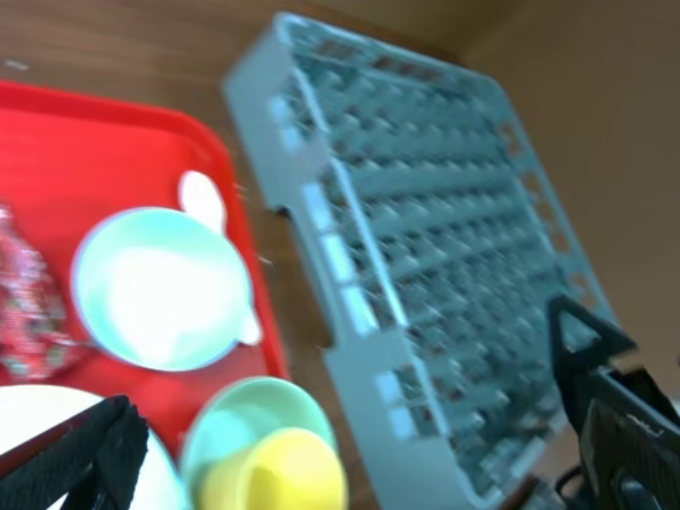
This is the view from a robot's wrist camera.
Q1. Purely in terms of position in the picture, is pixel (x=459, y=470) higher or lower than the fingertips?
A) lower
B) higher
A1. A

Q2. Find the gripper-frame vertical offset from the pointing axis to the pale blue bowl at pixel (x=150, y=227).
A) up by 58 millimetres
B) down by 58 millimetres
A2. B

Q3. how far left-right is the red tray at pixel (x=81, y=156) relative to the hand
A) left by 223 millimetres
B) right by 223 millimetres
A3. A

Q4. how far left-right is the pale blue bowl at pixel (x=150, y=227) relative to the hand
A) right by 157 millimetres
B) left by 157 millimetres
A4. B

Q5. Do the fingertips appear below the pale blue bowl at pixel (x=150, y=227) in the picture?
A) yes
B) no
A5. A

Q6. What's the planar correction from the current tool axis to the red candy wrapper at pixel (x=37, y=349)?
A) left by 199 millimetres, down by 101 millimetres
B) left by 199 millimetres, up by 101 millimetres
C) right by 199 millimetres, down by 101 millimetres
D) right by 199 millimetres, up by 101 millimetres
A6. A

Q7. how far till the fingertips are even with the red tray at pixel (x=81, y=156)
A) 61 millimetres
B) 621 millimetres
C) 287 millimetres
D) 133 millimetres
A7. C

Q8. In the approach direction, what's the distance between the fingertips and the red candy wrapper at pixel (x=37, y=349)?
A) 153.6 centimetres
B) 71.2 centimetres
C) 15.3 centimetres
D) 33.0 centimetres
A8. C

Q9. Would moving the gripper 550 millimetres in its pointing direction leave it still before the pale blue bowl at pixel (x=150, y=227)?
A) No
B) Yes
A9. A

